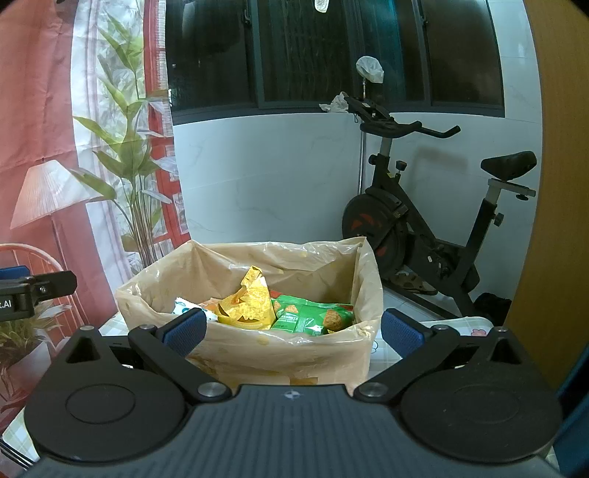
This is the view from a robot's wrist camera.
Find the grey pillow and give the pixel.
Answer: not found
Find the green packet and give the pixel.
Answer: [309, 316]
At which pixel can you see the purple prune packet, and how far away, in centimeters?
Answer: not visible
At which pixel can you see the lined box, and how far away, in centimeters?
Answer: [257, 353], 23.4 cm
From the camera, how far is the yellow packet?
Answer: about 33.9 cm
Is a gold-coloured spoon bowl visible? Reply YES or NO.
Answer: NO
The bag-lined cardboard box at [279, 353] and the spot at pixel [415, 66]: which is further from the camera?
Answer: the spot at pixel [415, 66]
